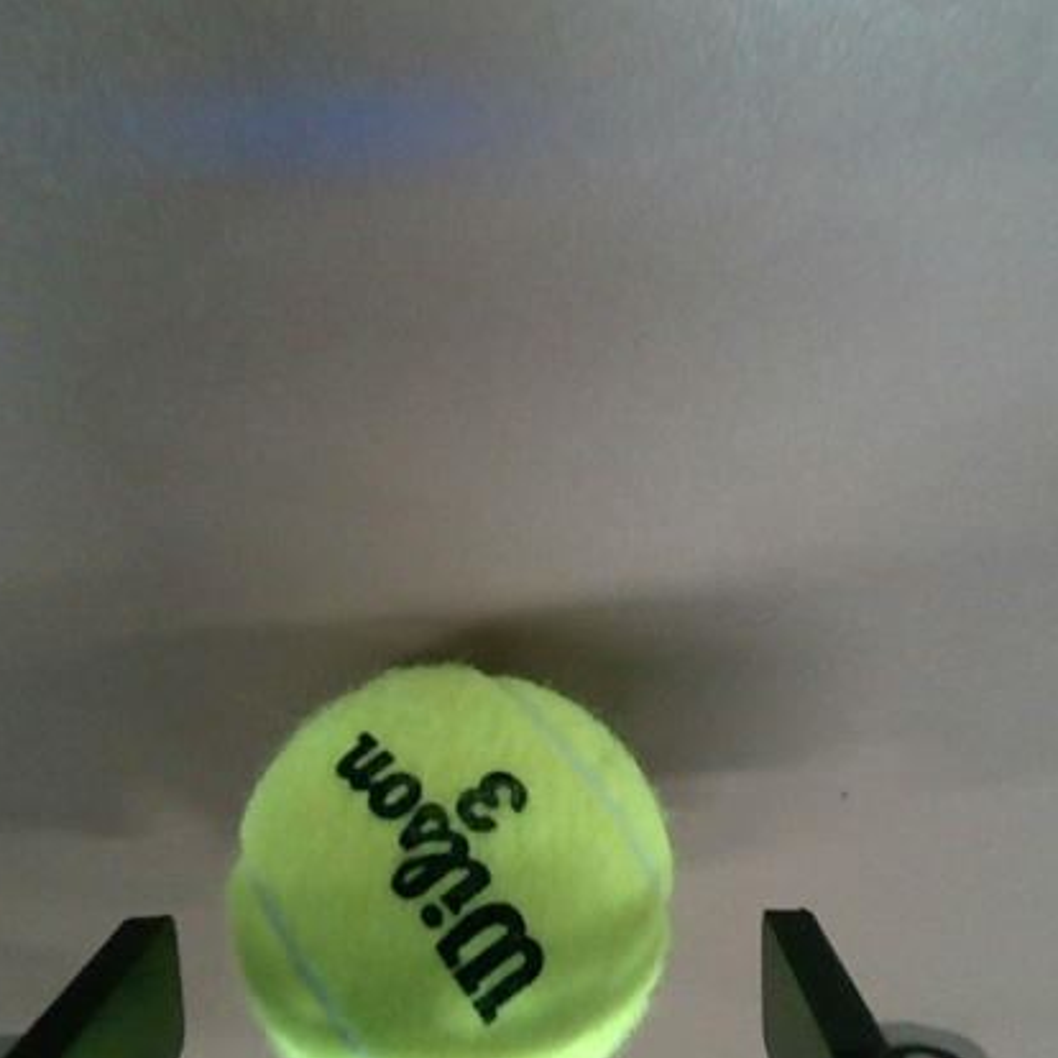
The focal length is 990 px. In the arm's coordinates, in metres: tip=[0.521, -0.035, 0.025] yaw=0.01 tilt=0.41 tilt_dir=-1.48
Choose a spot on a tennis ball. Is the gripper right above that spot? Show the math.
Tennis ball: at (448, 888)
Spot straight below the gripper: (472, 931)
Offset right in the picture ≈ -0.002 m
Offset up in the picture ≈ 0.035 m
Picture right, in the arm's axes = (cos(yaw), sin(yaw)) = (cos(0.01), sin(0.01)) = (1.000, 0.010)
Picture up, in the arm's axes = (-sin(yaw), cos(yaw)) = (-0.010, 1.000)
Move = offset right × picture right + offset up × picture up = -0.002 × (1.000, 0.010) + 0.035 × (-0.010, 1.000) = (-0.002, 0.035) m
Goal = tip + move = (0.521, -0.035) + (-0.002, 0.035) = (0.519, 0.000) m
Distance to move = √((-0.002)² + 0.035²) = 0.035 m
Lined up (within 0.02 m)? 0.035 ≥ 0.02, so no
